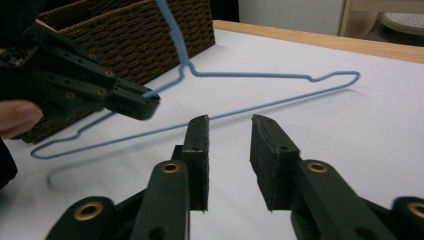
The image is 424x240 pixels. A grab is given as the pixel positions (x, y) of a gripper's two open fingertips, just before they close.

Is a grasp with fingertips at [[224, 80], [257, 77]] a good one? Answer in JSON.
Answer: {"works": false, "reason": "too_narrow"}

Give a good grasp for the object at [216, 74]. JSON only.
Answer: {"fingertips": [[237, 72], [240, 86]]}

